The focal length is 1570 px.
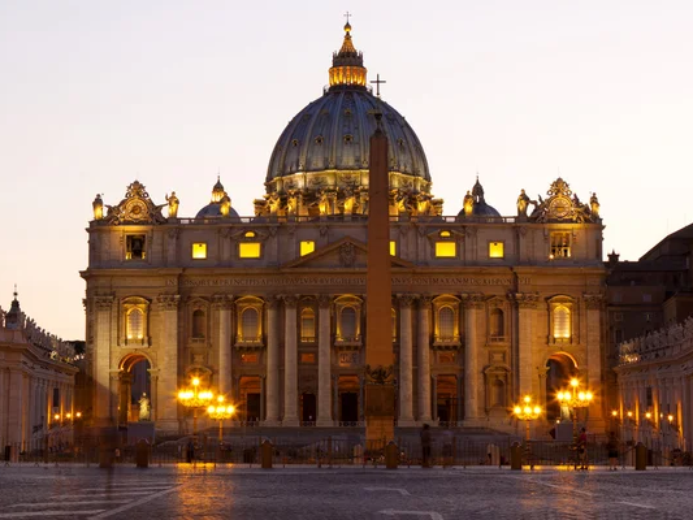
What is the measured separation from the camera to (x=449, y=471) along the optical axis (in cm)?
5122

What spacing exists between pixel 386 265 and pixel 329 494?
18.6m

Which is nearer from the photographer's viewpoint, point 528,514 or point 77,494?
point 528,514

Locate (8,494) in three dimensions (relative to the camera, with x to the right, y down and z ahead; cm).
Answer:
(-695, 482, 3221)

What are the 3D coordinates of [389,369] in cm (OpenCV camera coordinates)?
(139, 355, 5069)

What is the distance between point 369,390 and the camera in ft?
169

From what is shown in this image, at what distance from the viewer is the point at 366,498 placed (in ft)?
106

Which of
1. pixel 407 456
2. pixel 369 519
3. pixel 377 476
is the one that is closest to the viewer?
pixel 369 519

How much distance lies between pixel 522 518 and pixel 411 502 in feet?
16.4

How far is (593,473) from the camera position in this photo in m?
47.5

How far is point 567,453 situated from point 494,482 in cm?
3505

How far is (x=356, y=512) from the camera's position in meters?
27.6

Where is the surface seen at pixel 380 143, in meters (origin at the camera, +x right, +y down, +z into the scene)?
(1.17, -4.01, 54.03)

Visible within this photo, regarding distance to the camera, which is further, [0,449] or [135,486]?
[0,449]

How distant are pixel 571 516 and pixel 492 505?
388 centimetres

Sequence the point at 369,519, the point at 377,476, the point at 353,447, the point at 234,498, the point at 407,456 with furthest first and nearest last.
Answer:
1. the point at 353,447
2. the point at 407,456
3. the point at 377,476
4. the point at 234,498
5. the point at 369,519

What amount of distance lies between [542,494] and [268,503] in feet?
22.5

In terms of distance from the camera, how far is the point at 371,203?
2105 inches

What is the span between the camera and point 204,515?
86.8ft

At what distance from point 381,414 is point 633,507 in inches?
975

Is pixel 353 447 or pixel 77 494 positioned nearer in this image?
pixel 77 494

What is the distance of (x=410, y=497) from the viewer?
108ft

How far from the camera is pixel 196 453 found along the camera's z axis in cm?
6887
